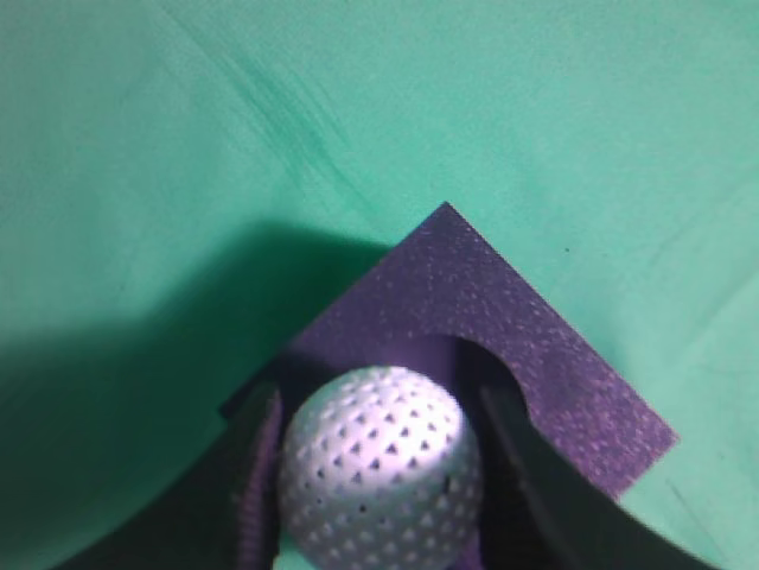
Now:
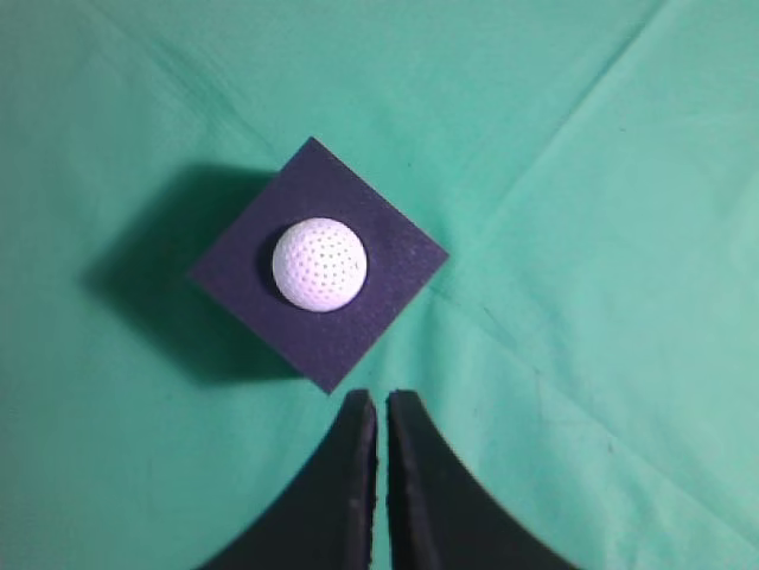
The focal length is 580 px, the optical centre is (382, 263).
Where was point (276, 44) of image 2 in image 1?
[394, 71]
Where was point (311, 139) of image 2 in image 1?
[445, 206]
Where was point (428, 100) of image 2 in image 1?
[603, 160]
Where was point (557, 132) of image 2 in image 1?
out of view
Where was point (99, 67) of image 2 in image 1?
[162, 86]
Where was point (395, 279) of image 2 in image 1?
[573, 466]
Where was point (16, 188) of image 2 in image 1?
[34, 232]
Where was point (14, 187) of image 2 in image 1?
[33, 230]
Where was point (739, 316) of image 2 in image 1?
out of view
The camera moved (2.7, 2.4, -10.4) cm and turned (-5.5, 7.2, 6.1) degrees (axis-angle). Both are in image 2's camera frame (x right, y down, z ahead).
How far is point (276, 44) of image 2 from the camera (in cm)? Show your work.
In image 1: (394, 71)
Lens distortion: small
Corrected for the turn = (394, 71) rotated by (5.5, -7.2, -6.1) degrees = (295, 9)
Disparity in y = 9 − 44 = -35 px
Pixels from centre = 9 − 263 = -254 px
Depth = (focal length × move down − pixels from centre × move ahead) / disparity = (580 × 2.4 − (-254) × (-10.4)) / (-35) = (1392 − 2641.6) / (-35) = -1249.6 / (-35) = 35.7 cm
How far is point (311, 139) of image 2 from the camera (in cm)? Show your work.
In image 1: (445, 206)
Lens distortion: small
Corrected for the turn = (445, 206) rotated by (5.5, -7.2, -6.1) degrees = (363, 147)
Disparity in x = 363 − 311 = 52 px
Pixels from centre = 363 − 382 = -19 px
Depth = (focal length × move right − pixels from centre × move ahead) / disparity = (580 × 2.7 − (-19) × (-10.4)) / 52 = (1566 − 197.6) / 52 = 1368.4 / 52 = 26.3 cm
